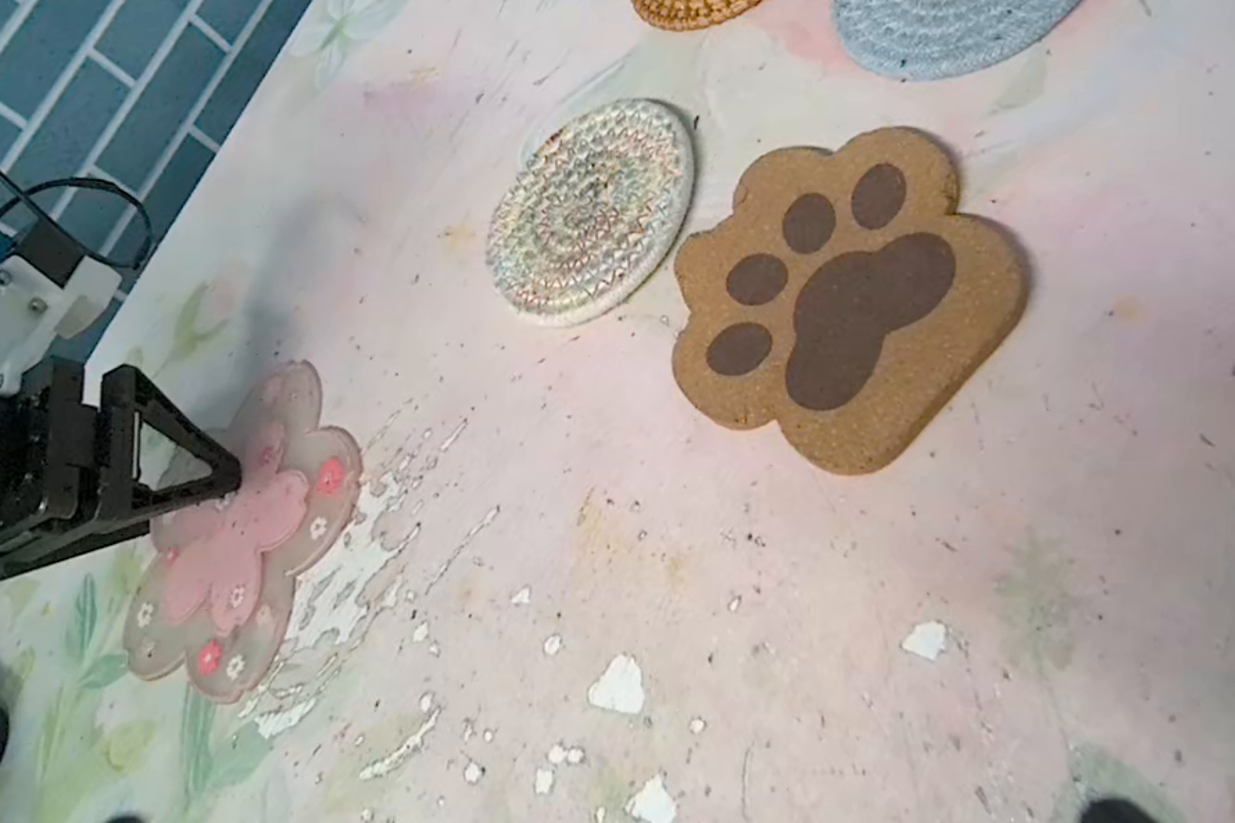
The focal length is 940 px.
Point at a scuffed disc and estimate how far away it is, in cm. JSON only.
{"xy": [586, 221], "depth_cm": 41.5}
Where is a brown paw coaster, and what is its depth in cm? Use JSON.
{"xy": [854, 290], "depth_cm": 32.1}
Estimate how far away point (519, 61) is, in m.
0.504
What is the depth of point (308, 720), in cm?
37.6
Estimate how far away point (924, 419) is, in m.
0.291
